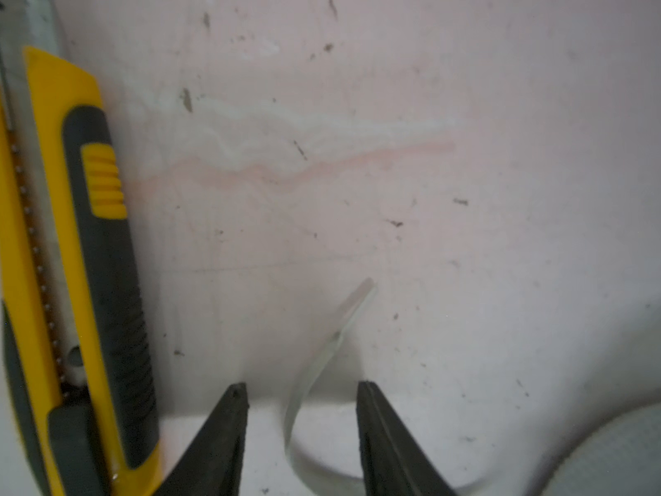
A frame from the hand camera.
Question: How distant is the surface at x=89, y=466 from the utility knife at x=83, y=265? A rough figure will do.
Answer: 2 inches.

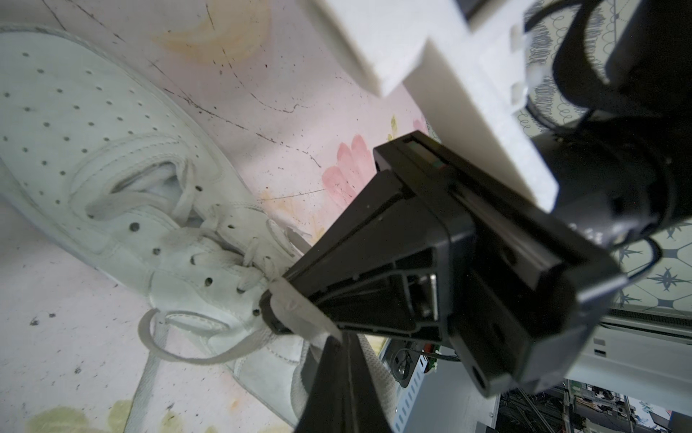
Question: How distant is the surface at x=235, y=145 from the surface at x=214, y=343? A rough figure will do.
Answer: 6 inches.

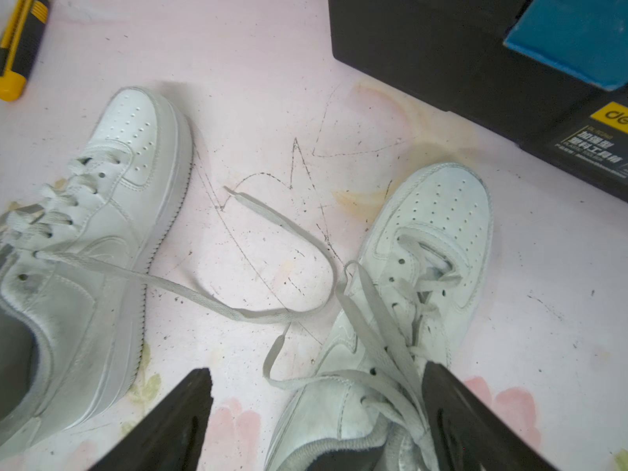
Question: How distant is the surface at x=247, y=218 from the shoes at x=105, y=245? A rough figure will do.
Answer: 4 inches.

